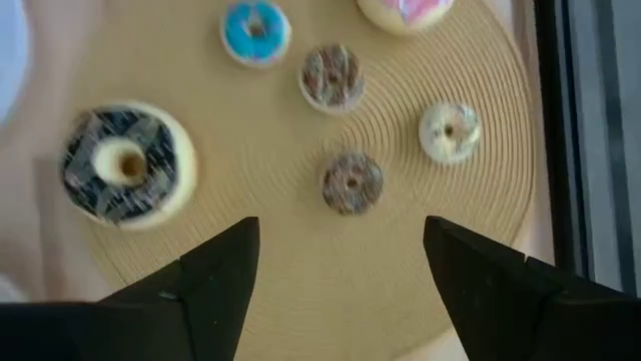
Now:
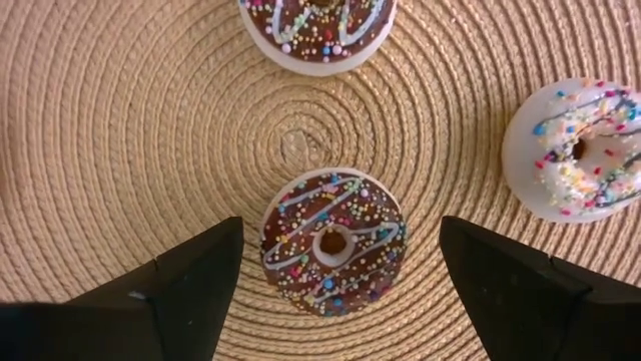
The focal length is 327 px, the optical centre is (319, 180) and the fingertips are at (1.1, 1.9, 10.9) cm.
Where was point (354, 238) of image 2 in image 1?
[360, 179]
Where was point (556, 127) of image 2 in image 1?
[435, 121]
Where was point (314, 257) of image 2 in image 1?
[345, 188]
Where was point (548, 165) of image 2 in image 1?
[435, 137]
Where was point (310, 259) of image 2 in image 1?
[344, 189]
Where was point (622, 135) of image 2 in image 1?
[462, 123]
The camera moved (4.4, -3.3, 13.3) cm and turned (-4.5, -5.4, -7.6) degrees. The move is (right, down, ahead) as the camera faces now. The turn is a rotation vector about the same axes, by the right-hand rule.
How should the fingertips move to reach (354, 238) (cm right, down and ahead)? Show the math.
Same point in image 1: (360, 179)
Lens distortion: small
Corrected for the turn = (360, 179) rotated by (4.5, 5.4, 7.6) degrees = (393, 161)
Shift in y = 161 - 238 = -77 px
Pixels from centre = 161 - 180 = -19 px
Depth = (focal length * move down - pixels from centre * move ahead) / shift = (327 * (-3.3) - (-19) * 13.3) / (-77) = (-1079.1 - (-252.7)) / (-77) = -826.4 / (-77) = 10.7 cm
Right of the camera = (x - centre x) * depth / focal length = (354 - 319) * 10.7 / 327 = 1.1 cm
Down from the camera = (y - centre y) * depth / focal length = (238 - 180) * 10.7 / 327 = 1.9 cm
Offset = (right, down, depth) - fingertips = (1.1, 1.9, 10.7) - (1.1, 1.9, 10.9) = (0.0, 0.0, -0.2) cm
Would closing now pinch that exact spot? yes
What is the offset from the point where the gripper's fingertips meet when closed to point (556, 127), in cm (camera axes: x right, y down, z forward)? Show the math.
Same point in image 1: (435, 121)
Lens distortion: small
Corrected for the turn = (435, 121) rotated by (4.5, 5.4, 7.6) degrees = (482, 110)
Shift in x = 482 - 556 = -74 px
Pixels from centre = 482 - 319 = 163 px
Depth = (focal length * move right - pixels from centre * move ahead) / shift = (327 * 4.4 - 163 * 13.3) / (-74) = (1438.8 - 2167.9) / (-74) = -729.1 / (-74) = 9.9 cm
Right of the camera = (x - centre x) * depth / focal length = (556 - 319) * 9.9 / 327 = 7.2 cm
Down from the camera = (y - centre y) * depth / focal length = (127 - 180) * 9.9 / 327 = -1.6 cm
Offset = (right, down, depth) - fingertips = (7.2, -1.6, 9.9) - (1.1, 1.9, 10.9) = (6.1, -3.5, -1.0) cm
Would closing now pinch that exact spot? no
